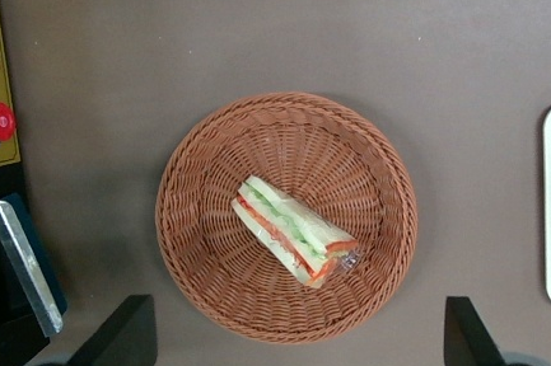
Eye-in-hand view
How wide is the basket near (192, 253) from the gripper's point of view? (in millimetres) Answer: 292 millimetres
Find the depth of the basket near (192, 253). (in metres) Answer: 0.581 metres
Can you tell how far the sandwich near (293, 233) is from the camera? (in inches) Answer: 20.0 inches
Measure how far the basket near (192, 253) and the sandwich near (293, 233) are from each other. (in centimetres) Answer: 15.0 centimetres
